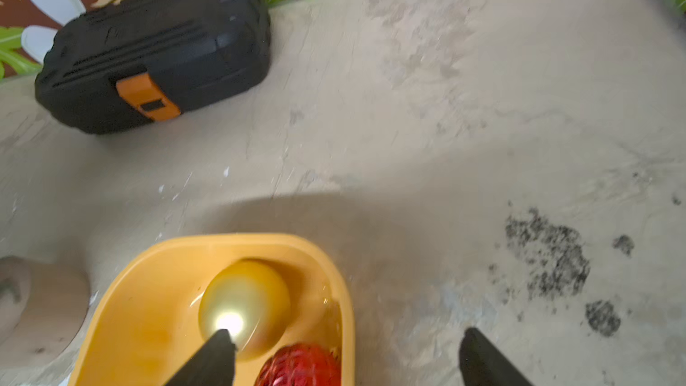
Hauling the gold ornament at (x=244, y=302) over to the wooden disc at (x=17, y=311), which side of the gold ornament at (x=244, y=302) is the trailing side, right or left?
Right
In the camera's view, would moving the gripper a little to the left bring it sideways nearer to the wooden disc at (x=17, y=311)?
Yes
